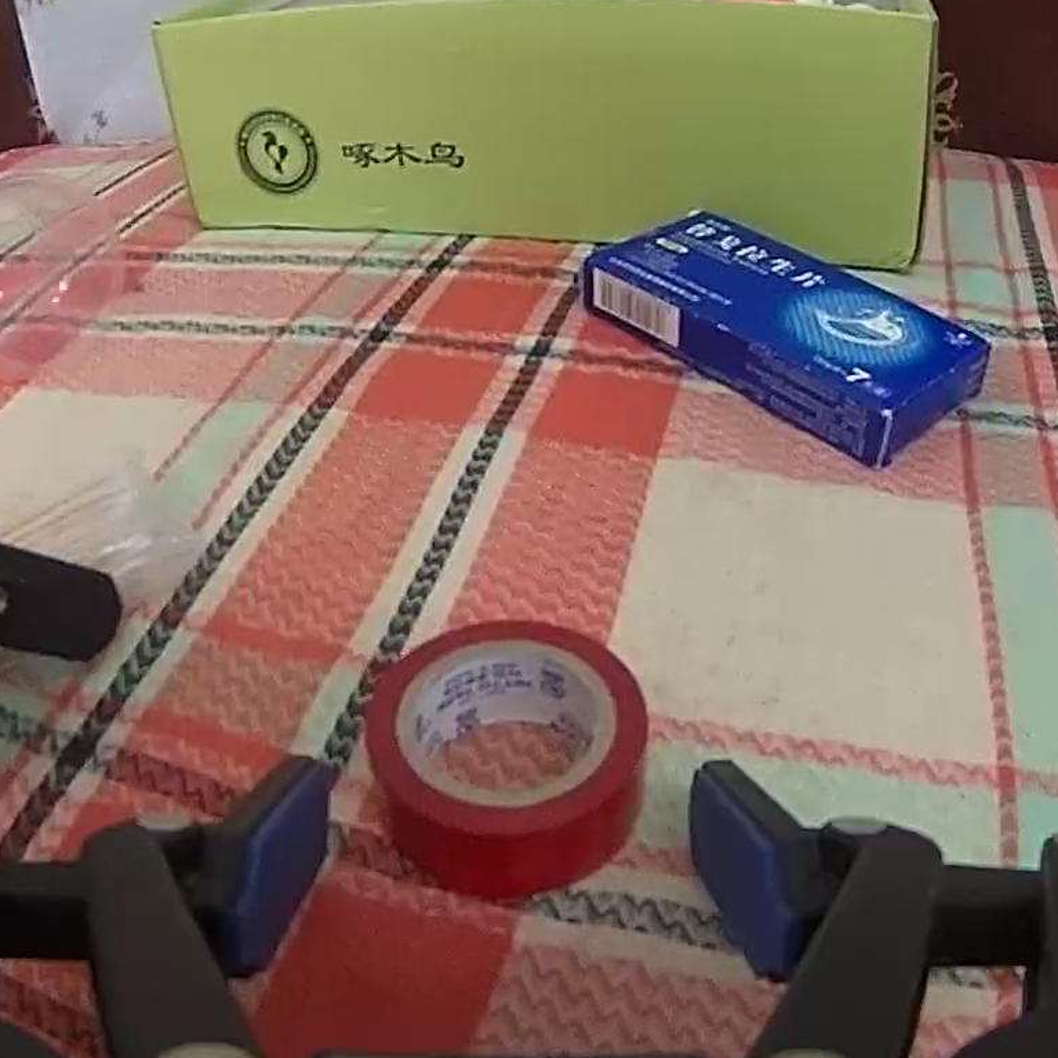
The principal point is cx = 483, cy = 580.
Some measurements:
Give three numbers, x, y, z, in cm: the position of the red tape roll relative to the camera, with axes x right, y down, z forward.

-0.1, 4.8, 15.1

